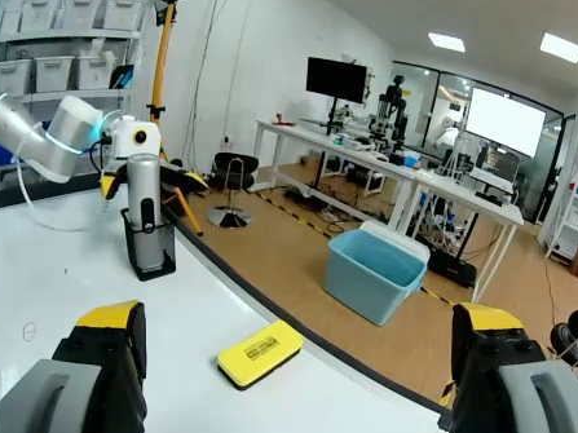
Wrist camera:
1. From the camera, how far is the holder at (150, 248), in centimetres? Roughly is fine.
Approximately 38 cm
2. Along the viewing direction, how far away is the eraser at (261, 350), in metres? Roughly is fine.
Approximately 0.30 m
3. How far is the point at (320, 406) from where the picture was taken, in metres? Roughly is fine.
Approximately 0.26 m
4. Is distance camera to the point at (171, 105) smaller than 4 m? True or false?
True
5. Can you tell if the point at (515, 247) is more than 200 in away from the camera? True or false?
False
